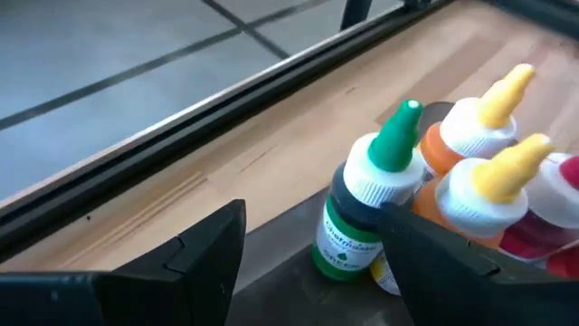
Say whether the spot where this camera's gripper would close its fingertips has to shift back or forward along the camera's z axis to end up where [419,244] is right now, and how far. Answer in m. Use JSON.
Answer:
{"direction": "back", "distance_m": 0.030}

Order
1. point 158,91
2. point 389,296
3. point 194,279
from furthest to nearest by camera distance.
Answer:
point 158,91
point 389,296
point 194,279

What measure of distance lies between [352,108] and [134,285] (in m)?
0.251

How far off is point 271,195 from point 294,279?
0.197ft

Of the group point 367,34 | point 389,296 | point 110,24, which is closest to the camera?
point 389,296

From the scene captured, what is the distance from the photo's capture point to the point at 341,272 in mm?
159

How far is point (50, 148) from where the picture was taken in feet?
4.089

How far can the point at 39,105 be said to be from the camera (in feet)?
4.558

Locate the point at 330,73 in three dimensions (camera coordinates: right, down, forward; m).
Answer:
(0.040, -0.093, 0.298)

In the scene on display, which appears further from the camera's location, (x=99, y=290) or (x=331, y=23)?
(x=331, y=23)

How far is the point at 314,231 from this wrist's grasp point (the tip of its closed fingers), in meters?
0.089

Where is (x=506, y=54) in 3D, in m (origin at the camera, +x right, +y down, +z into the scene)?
(0.255, -0.131, 0.344)

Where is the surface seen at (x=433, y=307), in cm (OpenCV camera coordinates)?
(3.6, 3.6, 7.4)

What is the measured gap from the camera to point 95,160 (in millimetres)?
191

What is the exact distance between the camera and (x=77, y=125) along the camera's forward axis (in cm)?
133.6

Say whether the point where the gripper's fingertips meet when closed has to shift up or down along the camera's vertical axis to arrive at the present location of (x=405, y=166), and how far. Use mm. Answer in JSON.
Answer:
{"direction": "up", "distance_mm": 19}

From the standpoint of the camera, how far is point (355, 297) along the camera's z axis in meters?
0.171

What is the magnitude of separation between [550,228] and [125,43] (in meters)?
2.097

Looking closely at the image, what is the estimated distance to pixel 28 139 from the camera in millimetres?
1266

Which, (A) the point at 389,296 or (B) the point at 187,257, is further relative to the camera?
(A) the point at 389,296

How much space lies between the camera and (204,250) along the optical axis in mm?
68

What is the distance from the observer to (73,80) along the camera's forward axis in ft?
4.952

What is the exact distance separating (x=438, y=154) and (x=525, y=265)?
8.3 cm

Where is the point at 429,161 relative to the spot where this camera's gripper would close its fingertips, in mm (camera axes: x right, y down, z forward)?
(57, -21, 33)

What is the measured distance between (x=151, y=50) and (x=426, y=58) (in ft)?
5.863
